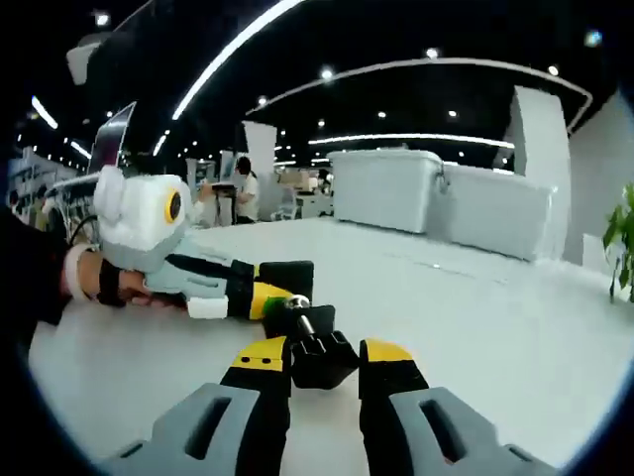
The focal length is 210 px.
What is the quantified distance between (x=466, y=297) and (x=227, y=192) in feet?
6.039

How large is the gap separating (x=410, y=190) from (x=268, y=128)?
4703mm

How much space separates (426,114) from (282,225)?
4313 millimetres

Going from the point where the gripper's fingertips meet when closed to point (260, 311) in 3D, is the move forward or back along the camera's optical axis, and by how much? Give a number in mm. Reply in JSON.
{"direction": "forward", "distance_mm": 33}

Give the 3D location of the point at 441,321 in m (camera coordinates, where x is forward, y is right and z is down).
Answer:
(0.187, 0.122, 0.089)

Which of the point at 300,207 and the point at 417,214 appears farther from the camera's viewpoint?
the point at 300,207

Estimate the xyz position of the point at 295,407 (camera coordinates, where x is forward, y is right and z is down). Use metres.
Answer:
(0.091, -0.018, 0.097)

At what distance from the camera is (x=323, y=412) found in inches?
3.50

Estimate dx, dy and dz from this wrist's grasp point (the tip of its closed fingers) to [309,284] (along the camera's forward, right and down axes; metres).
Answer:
(0.063, -0.027, -0.013)

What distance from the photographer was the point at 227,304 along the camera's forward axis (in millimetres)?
139

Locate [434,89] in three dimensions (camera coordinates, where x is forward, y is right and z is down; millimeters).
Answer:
(2538, 1823, -2527)

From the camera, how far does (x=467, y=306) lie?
0.214m

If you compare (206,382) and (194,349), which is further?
(194,349)

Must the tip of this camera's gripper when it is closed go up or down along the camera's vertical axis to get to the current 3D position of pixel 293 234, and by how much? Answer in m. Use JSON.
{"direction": "up", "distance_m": 0.066}

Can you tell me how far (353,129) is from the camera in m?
4.457

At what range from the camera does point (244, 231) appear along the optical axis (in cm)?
55.3

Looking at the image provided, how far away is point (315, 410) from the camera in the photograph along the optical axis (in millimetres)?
90

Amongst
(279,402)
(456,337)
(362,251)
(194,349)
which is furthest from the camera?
(362,251)

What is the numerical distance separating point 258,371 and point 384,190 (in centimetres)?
71.6

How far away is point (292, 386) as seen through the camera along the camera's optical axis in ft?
0.349

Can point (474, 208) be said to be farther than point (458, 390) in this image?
Yes

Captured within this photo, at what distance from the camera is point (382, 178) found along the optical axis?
0.695m

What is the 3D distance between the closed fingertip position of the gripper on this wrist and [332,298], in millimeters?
105

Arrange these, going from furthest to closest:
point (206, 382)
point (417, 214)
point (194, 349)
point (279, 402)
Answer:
point (417, 214) > point (194, 349) > point (206, 382) > point (279, 402)

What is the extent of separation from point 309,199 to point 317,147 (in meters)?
2.333

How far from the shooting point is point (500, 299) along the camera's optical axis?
0.224 meters

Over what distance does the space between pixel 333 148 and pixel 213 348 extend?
515.8cm
